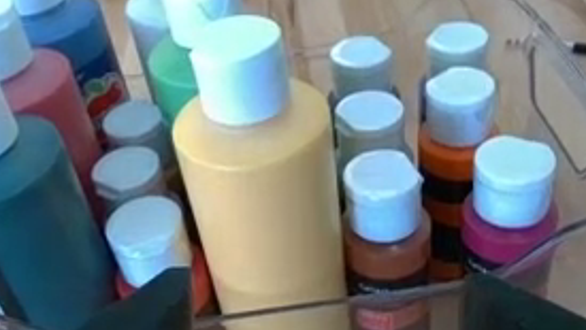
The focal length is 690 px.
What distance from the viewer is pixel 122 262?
234mm

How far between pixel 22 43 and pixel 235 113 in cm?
9.7

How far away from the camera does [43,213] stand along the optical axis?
21.0 cm

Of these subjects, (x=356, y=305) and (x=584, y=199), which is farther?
(x=584, y=199)

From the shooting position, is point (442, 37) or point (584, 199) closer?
point (584, 199)

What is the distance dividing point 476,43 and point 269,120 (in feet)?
0.44

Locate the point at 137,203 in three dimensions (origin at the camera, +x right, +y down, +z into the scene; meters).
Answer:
(-0.056, 0.014, 0.245)

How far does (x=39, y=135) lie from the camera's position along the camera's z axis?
0.718 ft

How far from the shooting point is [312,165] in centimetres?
20.7

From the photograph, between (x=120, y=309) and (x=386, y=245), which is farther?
(x=386, y=245)

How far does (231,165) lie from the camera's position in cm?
19.9

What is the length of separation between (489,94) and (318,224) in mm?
97

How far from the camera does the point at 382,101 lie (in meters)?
0.28

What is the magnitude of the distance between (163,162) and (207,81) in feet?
0.31

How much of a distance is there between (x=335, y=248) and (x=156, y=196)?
6.6 centimetres

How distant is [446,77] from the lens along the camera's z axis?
0.28 m

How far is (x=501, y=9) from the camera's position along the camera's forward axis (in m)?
0.51

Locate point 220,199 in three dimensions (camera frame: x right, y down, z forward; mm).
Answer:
(-22, 10, 206)

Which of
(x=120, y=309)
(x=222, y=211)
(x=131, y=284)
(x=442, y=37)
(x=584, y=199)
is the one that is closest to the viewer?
(x=120, y=309)

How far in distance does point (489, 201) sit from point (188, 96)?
11.2 centimetres

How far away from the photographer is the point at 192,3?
0.763 ft

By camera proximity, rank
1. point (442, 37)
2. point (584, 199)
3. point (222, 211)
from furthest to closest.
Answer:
point (442, 37)
point (584, 199)
point (222, 211)

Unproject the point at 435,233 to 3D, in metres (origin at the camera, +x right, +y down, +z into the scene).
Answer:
(0.058, 0.028, 0.284)
